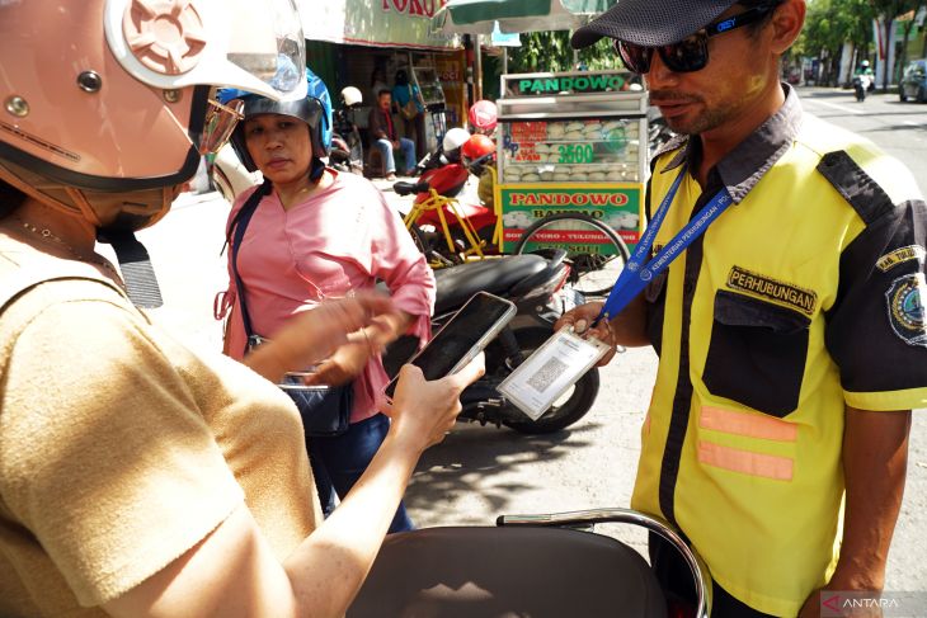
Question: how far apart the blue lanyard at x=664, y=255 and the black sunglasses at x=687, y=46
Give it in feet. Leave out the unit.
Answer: 0.9

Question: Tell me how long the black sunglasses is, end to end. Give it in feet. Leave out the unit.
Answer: 0.7

